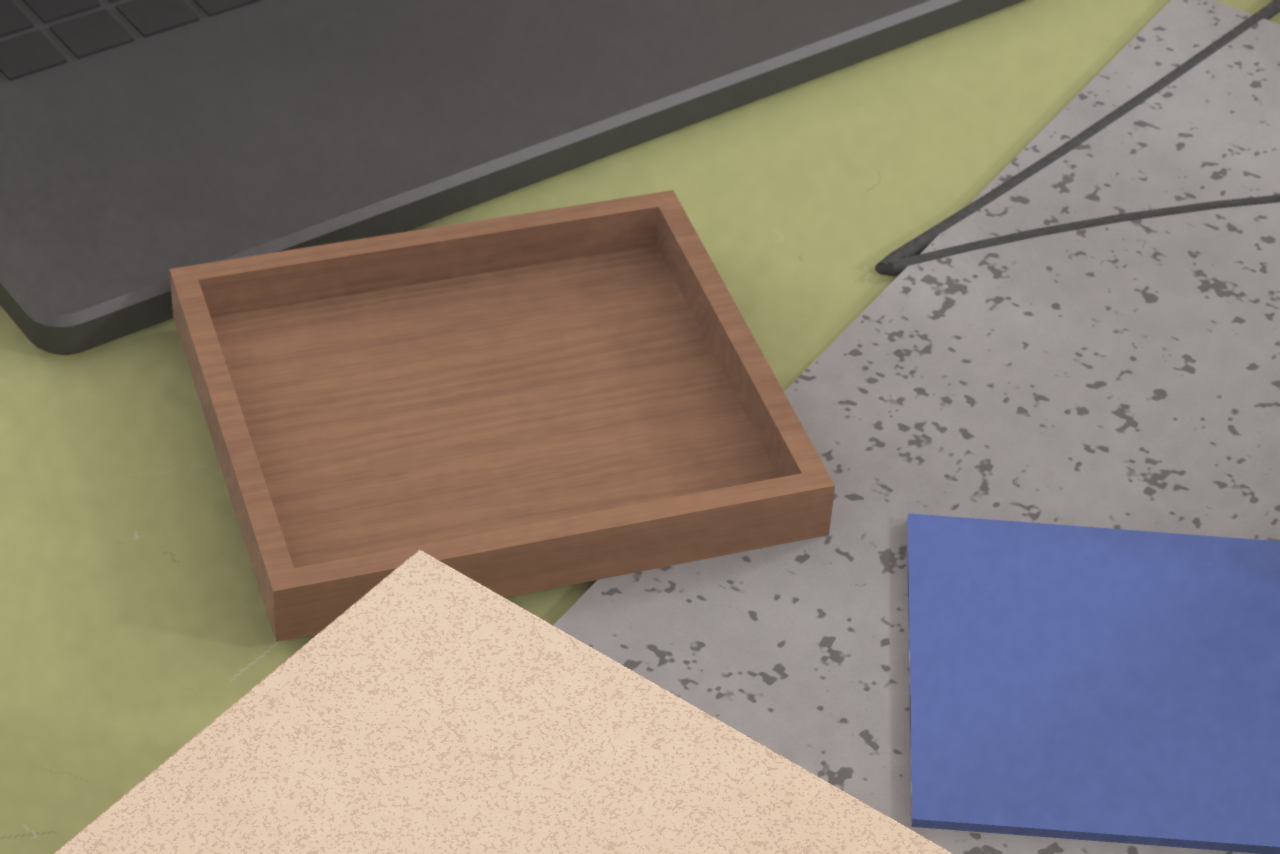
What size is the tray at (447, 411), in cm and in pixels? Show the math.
Real size ≈ 12.4 cm
Opposite edges: (217, 456), (761, 351)
Size in the image = √((761 − 217)² + (456 − 351)²) = 554 px
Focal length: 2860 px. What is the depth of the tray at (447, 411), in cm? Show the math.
Depth = focal length × real size / size in the image = 2860 × 12.4 / 554 = 64.0 cm
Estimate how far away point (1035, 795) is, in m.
0.566
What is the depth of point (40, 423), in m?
0.644
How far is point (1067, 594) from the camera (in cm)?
61.0
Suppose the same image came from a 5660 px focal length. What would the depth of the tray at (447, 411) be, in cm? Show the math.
Depth = focal length × real size / size in the image = 5660 × 12.4 / 554 = 126.7 cm
